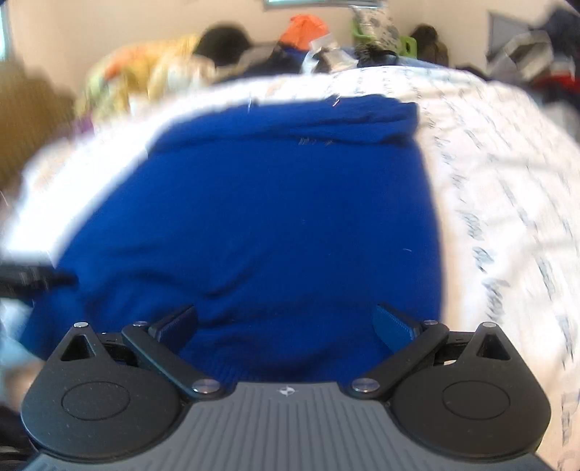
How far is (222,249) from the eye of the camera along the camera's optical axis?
0.606ft

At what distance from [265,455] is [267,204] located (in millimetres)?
214

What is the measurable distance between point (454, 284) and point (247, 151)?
0.27 m

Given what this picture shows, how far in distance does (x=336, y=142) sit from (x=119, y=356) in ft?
1.01

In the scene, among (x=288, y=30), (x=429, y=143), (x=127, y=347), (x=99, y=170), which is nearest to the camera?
(x=127, y=347)

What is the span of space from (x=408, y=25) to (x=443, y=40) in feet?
1.25

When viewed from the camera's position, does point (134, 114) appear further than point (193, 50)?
No

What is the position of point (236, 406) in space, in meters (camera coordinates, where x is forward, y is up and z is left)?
(0.049, -0.035, 0.011)

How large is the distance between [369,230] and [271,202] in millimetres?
91

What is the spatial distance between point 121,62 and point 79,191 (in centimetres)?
79.5

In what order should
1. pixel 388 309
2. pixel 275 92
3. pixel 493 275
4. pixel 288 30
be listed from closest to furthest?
pixel 388 309
pixel 493 275
pixel 275 92
pixel 288 30

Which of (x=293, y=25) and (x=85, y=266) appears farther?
(x=293, y=25)

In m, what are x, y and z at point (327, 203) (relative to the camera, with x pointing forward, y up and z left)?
(0.228, 0.035, -0.034)

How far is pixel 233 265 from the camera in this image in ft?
0.57

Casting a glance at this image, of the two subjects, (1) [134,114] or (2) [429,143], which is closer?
(2) [429,143]

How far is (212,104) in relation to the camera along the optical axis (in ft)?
1.80

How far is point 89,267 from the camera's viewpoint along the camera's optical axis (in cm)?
20.9

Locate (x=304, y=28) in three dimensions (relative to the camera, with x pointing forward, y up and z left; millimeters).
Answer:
(1236, 1287, -100)

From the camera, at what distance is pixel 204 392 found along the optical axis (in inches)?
2.12

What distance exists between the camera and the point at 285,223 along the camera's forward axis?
218 millimetres

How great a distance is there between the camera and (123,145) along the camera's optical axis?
46.6 cm

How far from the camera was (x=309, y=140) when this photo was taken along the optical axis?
0.32m

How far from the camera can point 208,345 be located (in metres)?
0.13
